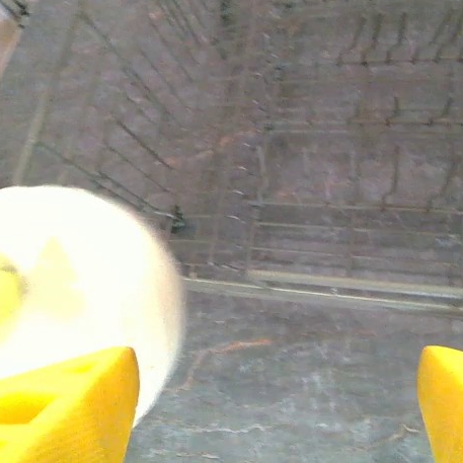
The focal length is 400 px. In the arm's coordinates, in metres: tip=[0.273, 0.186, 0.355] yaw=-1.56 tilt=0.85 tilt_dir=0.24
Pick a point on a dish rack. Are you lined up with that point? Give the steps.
Dish rack: pixel (314, 133)
Spot straight below the gripper: (360, 368)
Offset right in the image ≈ -0.036 m
Offset up in the image ≈ 0.278 m
Image right, in the arm's axes = (cos(yaw), sin(yaw)) = (cos(-1.56), sin(-1.56)) = (0.011, -1.000)
Image up, in the arm's axes = (-sin(yaw), cos(yaw)) = (1.000, 0.011)
Move = offset right × image right + offset up × image up = -0.036 × (0.011, -1.000) + 0.278 × (1.000, 0.011) = (0.278, 0.039) m
Target = tip + move = (0.273, 0.186) + (0.278, 0.039) = (0.551, 0.225) m
Length of the move = √(0.278² + 0.039²) = 0.281 m
Lined up (within 0.02 m)? 0.281 ≥ 0.02, so no
